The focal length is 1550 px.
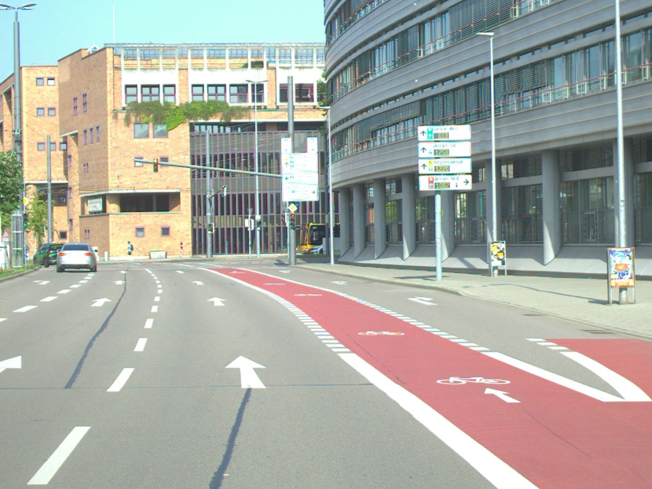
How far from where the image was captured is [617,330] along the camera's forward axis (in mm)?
27209

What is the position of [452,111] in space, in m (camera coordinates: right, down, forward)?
(5.23, -5.45, 63.74)

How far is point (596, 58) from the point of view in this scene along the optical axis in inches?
1922

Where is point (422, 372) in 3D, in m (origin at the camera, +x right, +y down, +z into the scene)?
(1.15, 1.50, 18.34)

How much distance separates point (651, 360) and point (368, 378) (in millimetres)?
4623

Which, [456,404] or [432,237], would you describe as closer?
[456,404]

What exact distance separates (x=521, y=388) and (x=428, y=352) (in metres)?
5.41

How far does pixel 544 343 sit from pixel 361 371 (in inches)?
221

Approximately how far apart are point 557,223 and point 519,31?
7.20 meters

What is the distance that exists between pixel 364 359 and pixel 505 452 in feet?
29.8

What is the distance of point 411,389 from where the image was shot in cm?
1608

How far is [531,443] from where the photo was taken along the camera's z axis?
38.7 ft

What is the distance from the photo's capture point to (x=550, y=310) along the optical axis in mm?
33688

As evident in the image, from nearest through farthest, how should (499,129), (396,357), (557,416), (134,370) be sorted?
(557,416), (134,370), (396,357), (499,129)

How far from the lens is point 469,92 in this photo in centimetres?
6203

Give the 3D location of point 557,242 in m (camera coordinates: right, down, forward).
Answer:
(7.94, -0.06, 52.91)

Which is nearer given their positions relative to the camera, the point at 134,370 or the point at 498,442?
the point at 498,442

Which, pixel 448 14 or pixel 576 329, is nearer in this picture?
pixel 576 329

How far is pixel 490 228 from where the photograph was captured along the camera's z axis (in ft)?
205

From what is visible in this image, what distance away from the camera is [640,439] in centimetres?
1197

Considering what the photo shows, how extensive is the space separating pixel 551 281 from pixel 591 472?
3550 centimetres

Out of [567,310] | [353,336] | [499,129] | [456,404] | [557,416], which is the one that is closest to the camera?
[557,416]

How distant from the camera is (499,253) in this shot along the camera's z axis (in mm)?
60130
